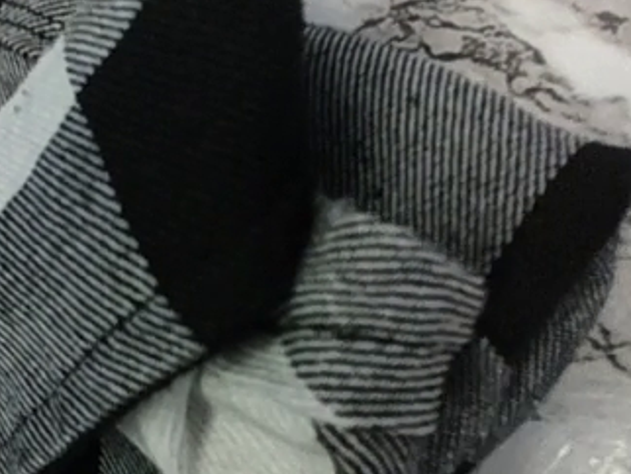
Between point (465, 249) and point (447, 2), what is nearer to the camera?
point (465, 249)

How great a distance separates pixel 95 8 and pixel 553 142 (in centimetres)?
5.1

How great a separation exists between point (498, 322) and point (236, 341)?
30 mm

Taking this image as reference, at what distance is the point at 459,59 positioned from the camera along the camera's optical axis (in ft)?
0.35

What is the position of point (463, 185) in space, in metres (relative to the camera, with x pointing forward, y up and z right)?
(0.073, 0.006, 0.016)

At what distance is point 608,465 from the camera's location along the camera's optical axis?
87mm

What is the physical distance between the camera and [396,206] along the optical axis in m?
0.08

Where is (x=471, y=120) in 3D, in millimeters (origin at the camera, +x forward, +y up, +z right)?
(75, 13, 18)

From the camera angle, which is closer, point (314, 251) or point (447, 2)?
point (314, 251)

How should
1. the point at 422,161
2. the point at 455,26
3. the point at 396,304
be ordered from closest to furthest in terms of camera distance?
the point at 396,304
the point at 422,161
the point at 455,26

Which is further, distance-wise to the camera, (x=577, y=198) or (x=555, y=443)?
(x=555, y=443)

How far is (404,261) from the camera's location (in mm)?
56

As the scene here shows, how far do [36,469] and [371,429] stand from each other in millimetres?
38

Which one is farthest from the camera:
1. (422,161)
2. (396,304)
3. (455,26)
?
(455,26)

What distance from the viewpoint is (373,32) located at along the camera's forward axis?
11.4cm

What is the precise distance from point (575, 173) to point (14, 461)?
70 mm

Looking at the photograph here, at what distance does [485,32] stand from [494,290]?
0.05m

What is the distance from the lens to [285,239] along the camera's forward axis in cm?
5.6

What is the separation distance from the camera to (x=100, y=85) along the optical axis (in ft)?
0.20

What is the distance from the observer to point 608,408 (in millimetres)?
88

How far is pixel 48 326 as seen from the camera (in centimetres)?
6.6

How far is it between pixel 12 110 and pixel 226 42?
35mm

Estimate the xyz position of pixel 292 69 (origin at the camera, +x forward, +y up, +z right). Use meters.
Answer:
(0.061, 0.015, -0.002)
